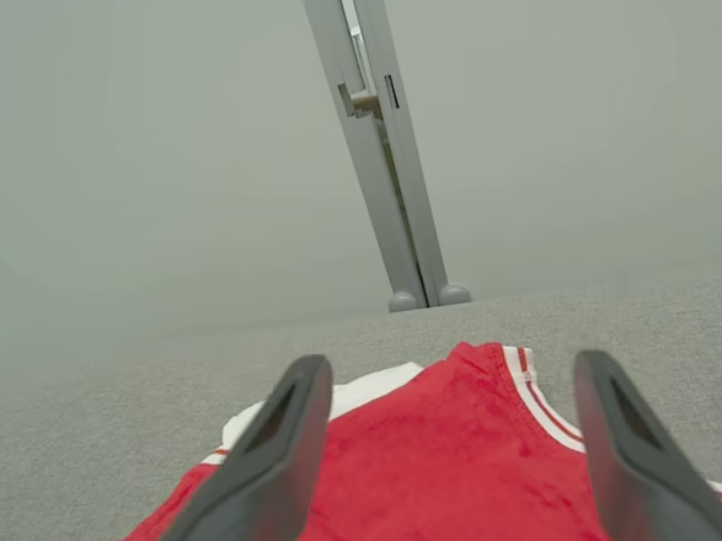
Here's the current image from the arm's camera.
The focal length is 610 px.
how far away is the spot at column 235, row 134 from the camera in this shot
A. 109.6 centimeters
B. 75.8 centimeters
B
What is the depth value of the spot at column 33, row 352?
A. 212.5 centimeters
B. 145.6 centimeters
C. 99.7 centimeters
C
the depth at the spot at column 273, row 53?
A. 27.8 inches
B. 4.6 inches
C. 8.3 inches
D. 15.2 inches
A
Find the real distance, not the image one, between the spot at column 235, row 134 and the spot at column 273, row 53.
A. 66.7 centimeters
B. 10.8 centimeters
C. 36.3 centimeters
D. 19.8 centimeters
B
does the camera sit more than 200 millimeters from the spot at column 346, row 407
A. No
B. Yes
B
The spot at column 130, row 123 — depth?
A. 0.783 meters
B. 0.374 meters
A
